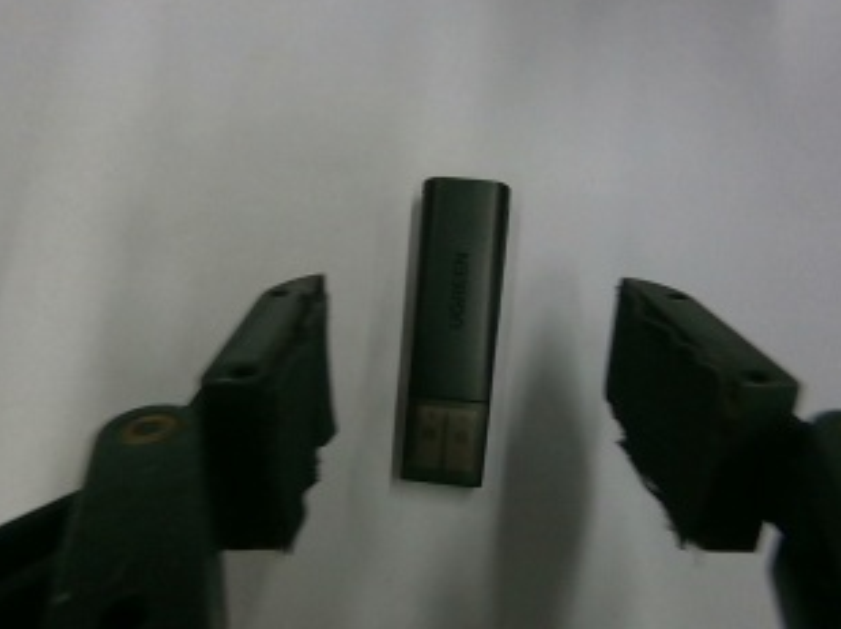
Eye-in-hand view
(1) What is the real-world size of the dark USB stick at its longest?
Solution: approx. 0.062 m
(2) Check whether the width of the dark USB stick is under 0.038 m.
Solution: yes
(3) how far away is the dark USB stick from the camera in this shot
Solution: approx. 0.124 m
